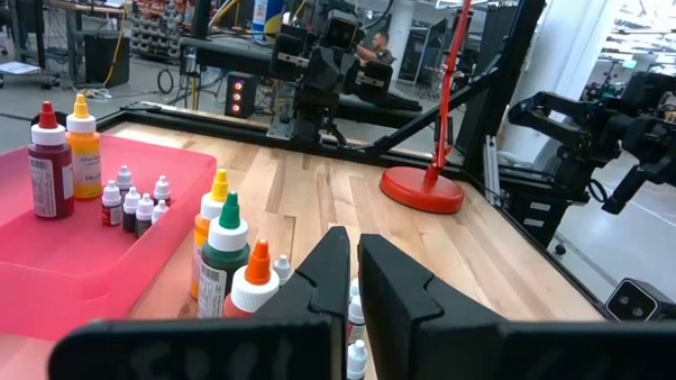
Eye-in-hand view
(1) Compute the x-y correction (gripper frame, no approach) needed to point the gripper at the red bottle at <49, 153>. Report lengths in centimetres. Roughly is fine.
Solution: 29 cm to the left / 4 cm down.
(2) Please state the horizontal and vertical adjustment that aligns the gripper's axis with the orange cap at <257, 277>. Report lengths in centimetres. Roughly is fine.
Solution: 5 cm to the left / 7 cm down.
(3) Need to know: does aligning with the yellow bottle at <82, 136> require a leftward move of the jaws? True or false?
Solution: True.
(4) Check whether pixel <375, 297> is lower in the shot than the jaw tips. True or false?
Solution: True.
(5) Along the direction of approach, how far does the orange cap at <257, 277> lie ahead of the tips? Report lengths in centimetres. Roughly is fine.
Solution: 8 cm.
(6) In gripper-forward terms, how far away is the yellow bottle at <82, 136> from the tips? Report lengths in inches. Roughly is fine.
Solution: 12 in.
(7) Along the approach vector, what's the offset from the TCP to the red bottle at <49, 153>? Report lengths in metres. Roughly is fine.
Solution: 0.26 m.
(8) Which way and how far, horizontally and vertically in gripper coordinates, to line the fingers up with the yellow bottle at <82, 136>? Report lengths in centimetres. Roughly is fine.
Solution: 29 cm to the left / 4 cm down.
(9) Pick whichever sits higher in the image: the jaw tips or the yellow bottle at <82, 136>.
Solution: The yellow bottle at <82, 136>.
